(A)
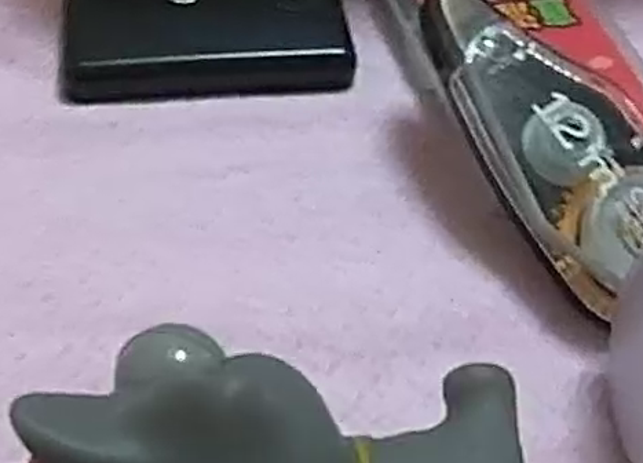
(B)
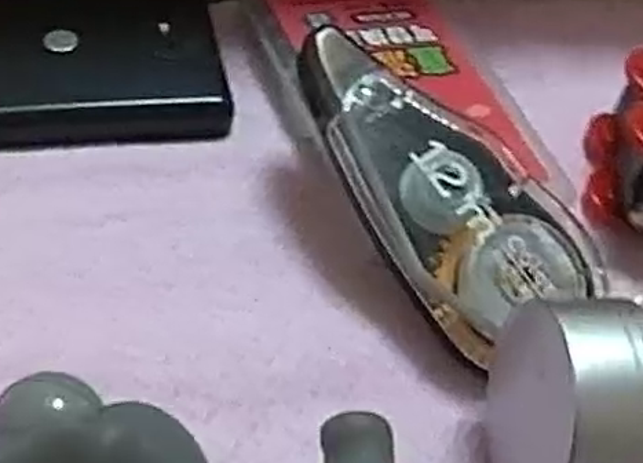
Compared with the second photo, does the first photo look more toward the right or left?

left

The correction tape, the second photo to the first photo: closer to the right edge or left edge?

right edge

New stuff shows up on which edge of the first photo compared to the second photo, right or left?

left

